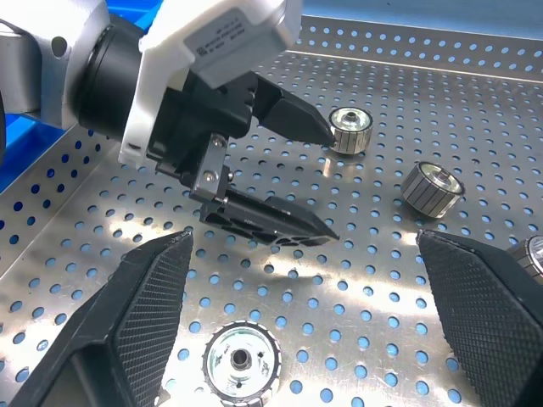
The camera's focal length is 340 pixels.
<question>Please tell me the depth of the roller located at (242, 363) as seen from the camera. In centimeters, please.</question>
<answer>15.7 cm from the camera.</answer>
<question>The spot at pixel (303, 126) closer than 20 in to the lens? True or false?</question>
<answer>true</answer>
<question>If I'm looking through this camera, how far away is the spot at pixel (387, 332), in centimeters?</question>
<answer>It's roughly 19.1 cm from the lens.</answer>
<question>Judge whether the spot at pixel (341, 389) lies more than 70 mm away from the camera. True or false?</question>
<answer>true</answer>
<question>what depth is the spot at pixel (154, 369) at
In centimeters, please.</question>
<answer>The camera is 7.4 cm from the spot at pixel (154, 369).</answer>
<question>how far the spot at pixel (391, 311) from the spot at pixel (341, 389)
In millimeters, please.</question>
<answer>Just about 55 mm.</answer>
